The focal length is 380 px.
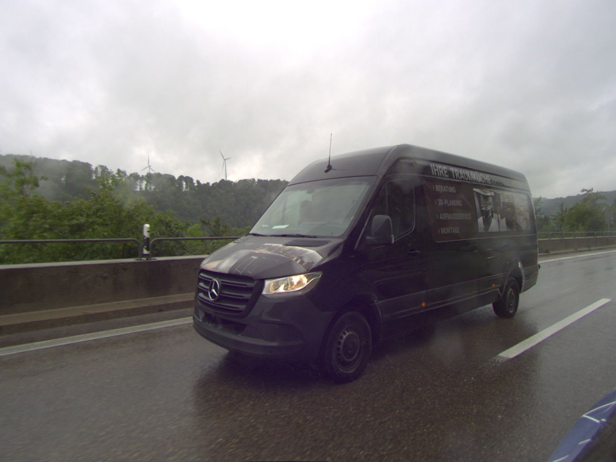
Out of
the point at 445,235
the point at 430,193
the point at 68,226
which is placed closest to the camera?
the point at 430,193

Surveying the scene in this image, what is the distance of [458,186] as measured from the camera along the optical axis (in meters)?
5.49

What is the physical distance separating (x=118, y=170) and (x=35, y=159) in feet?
17.4

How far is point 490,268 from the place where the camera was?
6155mm

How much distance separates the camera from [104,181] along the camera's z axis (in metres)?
14.7

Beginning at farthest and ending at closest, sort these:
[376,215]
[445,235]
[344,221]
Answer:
[445,235] > [376,215] > [344,221]

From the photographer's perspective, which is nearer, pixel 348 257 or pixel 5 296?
pixel 348 257

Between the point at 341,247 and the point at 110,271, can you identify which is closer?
the point at 341,247

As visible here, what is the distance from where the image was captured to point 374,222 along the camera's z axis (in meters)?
4.21

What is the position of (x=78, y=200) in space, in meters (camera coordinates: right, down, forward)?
(-7.31, -0.93, 11.82)

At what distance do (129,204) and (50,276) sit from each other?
7317mm

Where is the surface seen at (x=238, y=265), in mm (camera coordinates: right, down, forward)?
(-757, 361, 4130)

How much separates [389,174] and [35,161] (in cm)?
1869

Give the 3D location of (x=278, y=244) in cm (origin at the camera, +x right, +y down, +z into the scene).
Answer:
(-33, 15, 422)

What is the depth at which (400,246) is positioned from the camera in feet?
13.6

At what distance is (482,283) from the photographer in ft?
19.1

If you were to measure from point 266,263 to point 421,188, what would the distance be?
7.40ft

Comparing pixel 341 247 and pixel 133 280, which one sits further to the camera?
pixel 133 280

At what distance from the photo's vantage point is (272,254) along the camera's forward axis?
402 cm

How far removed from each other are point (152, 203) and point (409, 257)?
44.4 ft

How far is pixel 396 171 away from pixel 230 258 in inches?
86.1

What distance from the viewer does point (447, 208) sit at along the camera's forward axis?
204 inches

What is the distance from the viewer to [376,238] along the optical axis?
4.02 m
